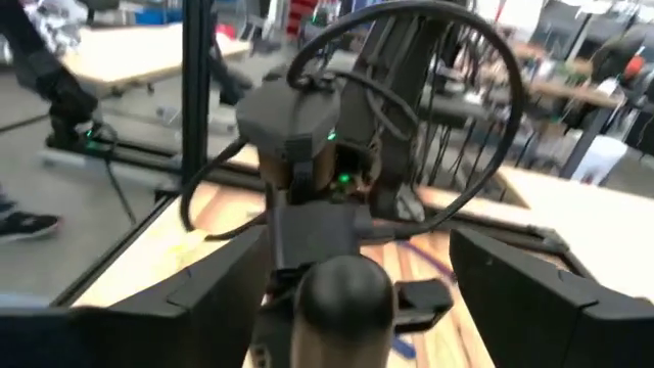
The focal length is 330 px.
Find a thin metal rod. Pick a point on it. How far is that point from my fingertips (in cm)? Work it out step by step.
Where the fingertips would meet: pixel (363, 242), depth ≈ 10.9 cm
Thin metal rod: pixel (198, 35), depth ≈ 50.0 cm
Ahead = object depth - fingertip depth = 50.0 - 10.9 = 39.1 cm
Right of the fingertips ≈ -21.3 cm
Down from the fingertips ≈ -24.9 cm
Straight-line distance = √(ahead² + right² + down²) = √(39.1² + (-21.3)² + (-24.9)²) = 51.0 cm
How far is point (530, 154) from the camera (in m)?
2.916
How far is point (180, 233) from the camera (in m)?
0.496
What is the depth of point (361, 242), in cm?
19.1
